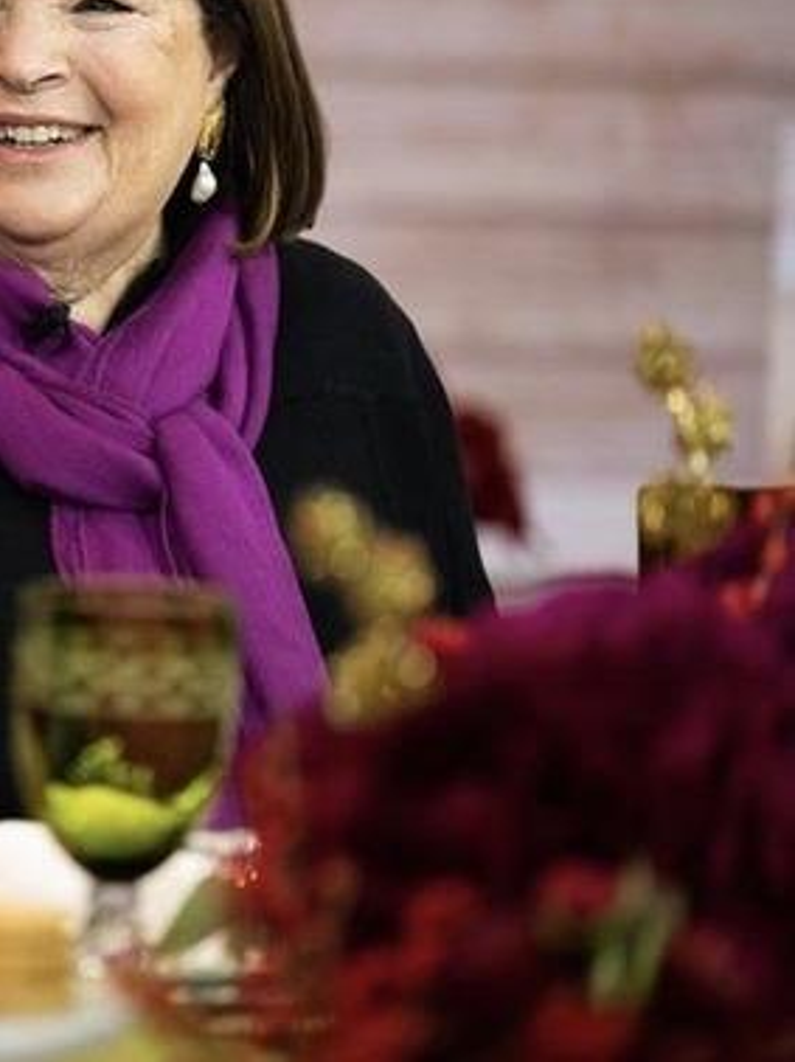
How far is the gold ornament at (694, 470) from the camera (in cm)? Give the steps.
Endpoints: (664, 324), (667, 562)
Real size ~ 9.3 cm
Apparent size = sqrt((667 - 664)**2 + (562 - 324)**2) = 238 px
Focal length ~ 10920 px
Distance from the camera = focal length * real size / apparent size = 10920 * 9.3 / 238 = 426.7 cm
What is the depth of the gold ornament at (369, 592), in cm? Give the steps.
Endpoints: (329, 488), (373, 724)
Real size ~ 9.0 cm
Apparent size = sqrt((373 - 329)**2 + (724 - 488)**2) = 240 px
Distance from the camera = focal length * real size / apparent size = 10920 * 9.0 / 240 = 409.5 cm
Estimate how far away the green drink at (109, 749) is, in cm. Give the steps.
Endpoints: (104, 577), (104, 969)
Real size ~ 15.2 cm
Apparent size = 969 - 577 = 392 px
Distance from the camera = focal length * real size / apparent size = 10920 * 15.2 / 392 = 423.4 cm
